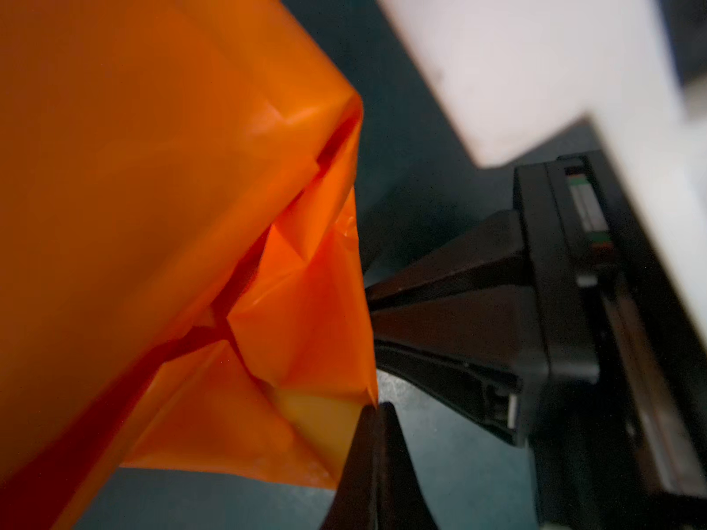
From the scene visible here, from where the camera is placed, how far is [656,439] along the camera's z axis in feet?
0.164

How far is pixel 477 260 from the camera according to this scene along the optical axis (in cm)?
8.7

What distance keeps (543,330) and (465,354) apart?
0.020 metres

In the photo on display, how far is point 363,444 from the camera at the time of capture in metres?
0.079

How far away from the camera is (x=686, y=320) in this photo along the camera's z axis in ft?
0.186

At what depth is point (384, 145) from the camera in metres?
0.125

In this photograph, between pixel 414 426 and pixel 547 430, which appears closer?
pixel 547 430

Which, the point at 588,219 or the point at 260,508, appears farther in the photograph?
the point at 260,508

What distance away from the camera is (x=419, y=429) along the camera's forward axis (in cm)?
13.8

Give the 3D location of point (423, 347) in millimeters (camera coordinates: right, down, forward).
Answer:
(21, 23, 88)

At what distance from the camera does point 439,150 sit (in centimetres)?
12.5

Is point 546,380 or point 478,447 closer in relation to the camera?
point 546,380

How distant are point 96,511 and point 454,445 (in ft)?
0.481

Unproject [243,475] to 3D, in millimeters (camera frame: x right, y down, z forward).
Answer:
(-36, 66, 104)

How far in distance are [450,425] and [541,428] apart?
6.5 cm

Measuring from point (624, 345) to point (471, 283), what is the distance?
0.040 metres

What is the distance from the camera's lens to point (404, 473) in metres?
0.070

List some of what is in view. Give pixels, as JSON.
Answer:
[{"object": "paper", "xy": [139, 229]}]
